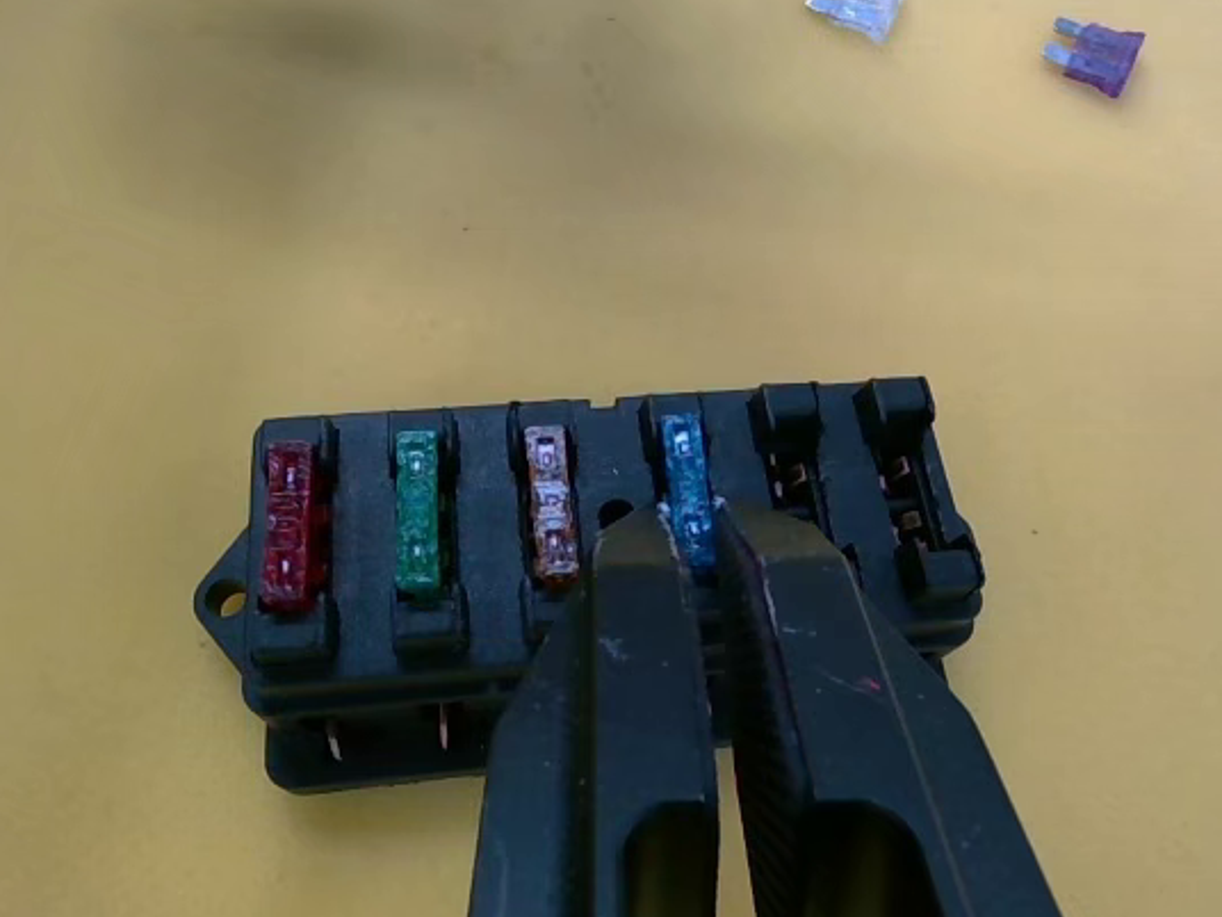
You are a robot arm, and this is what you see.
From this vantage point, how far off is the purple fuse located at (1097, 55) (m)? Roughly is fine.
I'd estimate 0.18 m.
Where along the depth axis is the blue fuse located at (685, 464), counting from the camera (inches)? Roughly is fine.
Its depth is about 4 in.
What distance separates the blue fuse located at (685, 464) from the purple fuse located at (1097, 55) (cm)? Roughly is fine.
Close to 14 cm.
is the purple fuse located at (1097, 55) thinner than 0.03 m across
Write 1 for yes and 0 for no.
1
